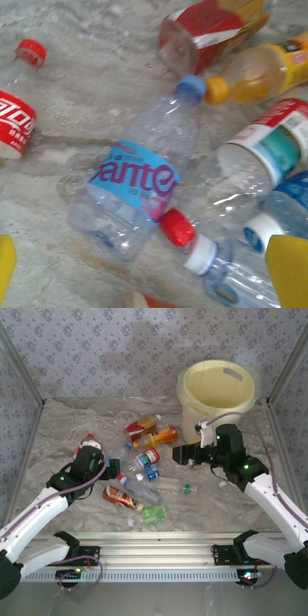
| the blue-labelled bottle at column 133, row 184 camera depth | 0.197 metres |
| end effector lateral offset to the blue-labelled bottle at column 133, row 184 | Left 0.005 metres |
